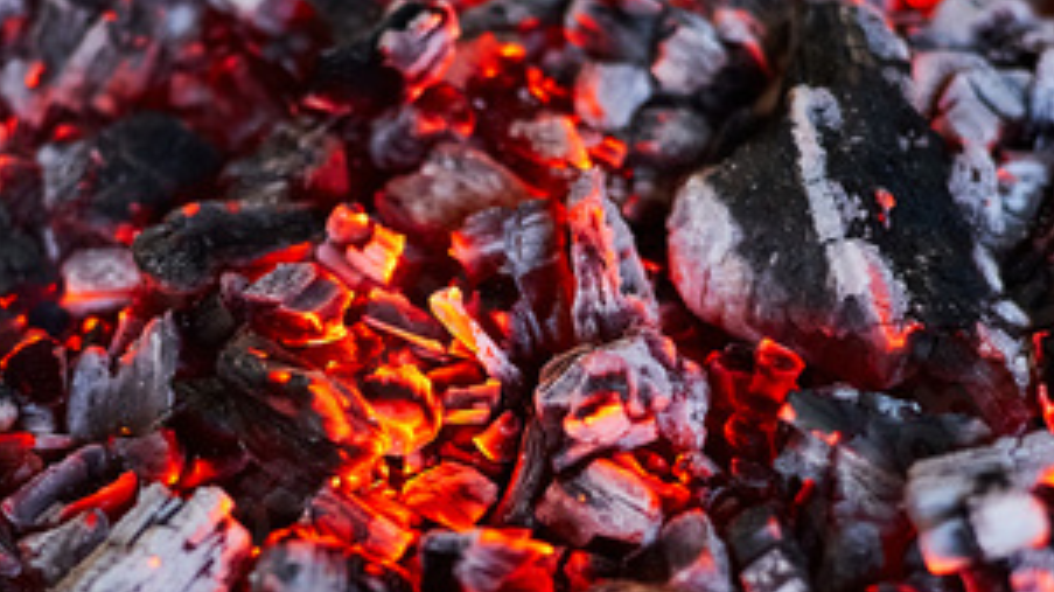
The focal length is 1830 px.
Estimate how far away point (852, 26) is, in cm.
37.8
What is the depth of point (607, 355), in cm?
33.2
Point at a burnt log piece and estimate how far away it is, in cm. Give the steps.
Position in the image: (849, 229)
Endpoints: (803, 8), (1006, 425)
Size in the image = √((1006 - 803)² + (425 - 8)²) = 464 px
True size ≈ 8.8 cm
Distance from the camera = focal length × true size / size in the image = 1830 × 8.8 / 464 = 34.7 cm
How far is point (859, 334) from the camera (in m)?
0.340
